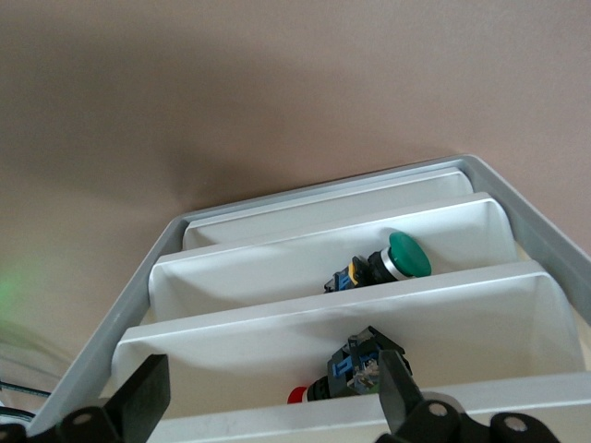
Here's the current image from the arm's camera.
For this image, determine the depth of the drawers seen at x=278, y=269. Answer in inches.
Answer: 11.0
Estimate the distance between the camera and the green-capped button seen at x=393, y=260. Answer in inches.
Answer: 9.6
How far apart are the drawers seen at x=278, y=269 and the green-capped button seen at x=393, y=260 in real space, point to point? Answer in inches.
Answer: 3.5
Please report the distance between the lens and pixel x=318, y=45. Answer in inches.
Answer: 10.7
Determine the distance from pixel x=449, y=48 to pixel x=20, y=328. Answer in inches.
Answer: 23.1
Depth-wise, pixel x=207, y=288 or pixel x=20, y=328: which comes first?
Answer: pixel x=207, y=288
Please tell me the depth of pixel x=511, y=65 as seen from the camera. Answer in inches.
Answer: 10.7
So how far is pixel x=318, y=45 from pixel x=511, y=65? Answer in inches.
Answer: 5.9
